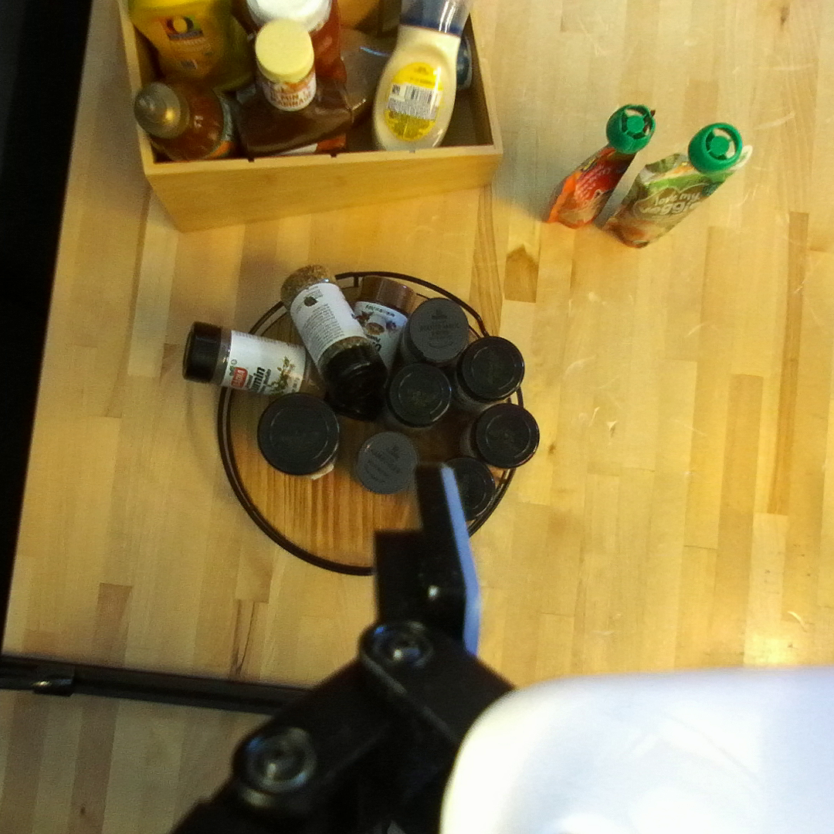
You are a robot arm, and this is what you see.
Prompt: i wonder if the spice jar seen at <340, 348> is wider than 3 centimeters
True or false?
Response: true

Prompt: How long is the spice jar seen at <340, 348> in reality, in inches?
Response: 5.2 inches

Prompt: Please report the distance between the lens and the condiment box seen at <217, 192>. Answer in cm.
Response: 62.3 centimeters

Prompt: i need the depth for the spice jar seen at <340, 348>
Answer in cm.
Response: 57.1 centimeters

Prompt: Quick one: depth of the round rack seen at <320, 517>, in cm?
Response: 66.3 centimeters

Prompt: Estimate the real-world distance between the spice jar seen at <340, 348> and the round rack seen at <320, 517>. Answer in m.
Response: 0.159 meters

